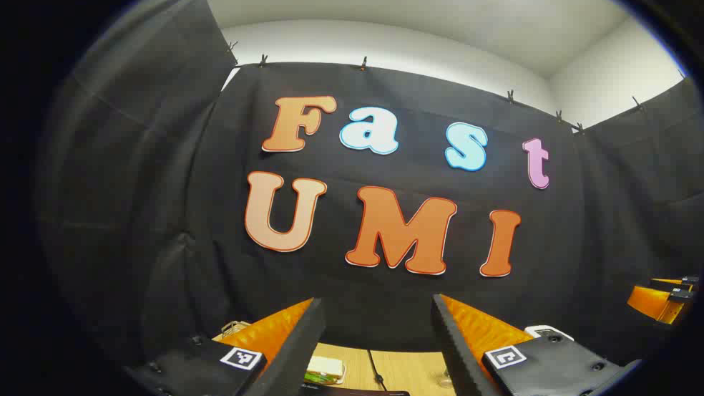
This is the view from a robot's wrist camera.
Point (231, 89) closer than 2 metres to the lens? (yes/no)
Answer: yes
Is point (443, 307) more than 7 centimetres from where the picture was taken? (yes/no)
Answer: yes
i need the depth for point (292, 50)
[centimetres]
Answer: about 208.3 centimetres
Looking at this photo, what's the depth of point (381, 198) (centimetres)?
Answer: about 81.1 centimetres
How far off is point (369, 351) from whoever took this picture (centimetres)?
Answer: about 66.0 centimetres
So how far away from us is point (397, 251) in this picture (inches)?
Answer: about 30.1 inches
